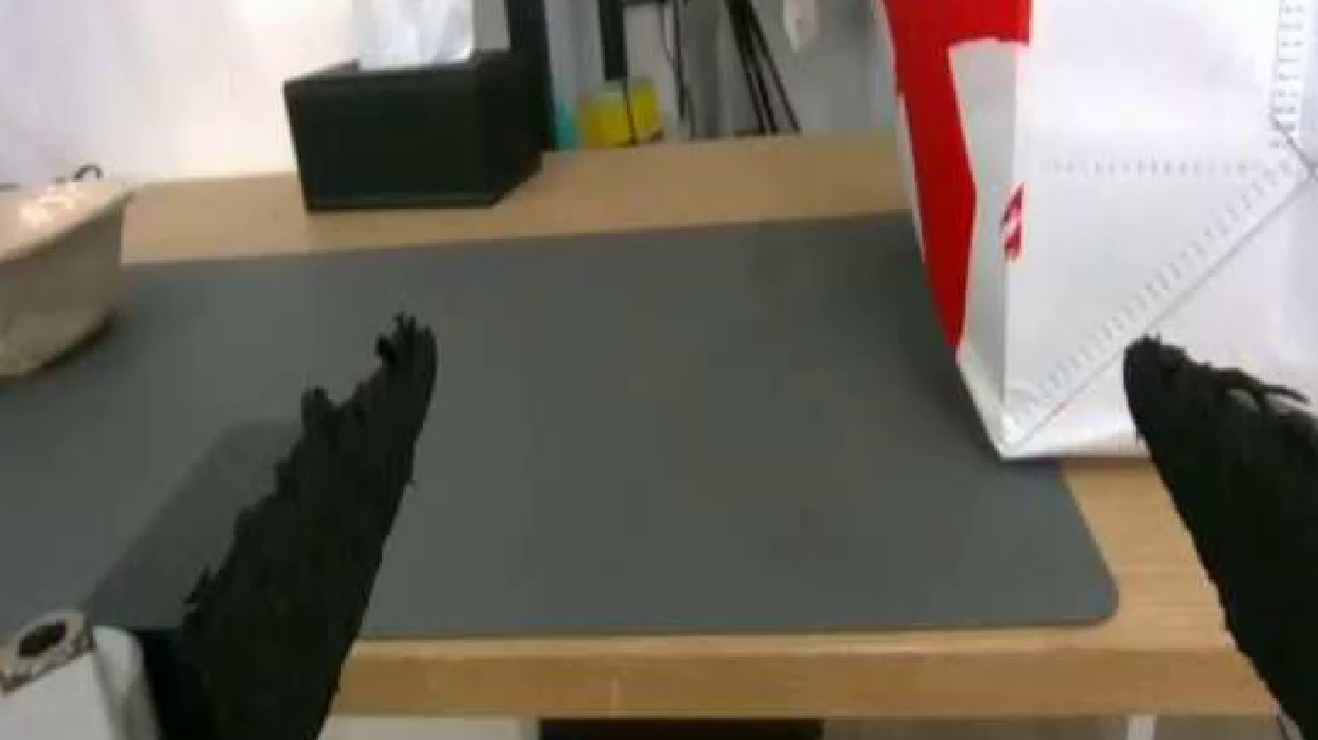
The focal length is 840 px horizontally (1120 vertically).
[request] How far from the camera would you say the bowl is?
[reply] 48.4 centimeters
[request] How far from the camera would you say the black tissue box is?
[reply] 75.7 centimeters
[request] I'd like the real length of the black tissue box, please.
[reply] 23.5 centimeters
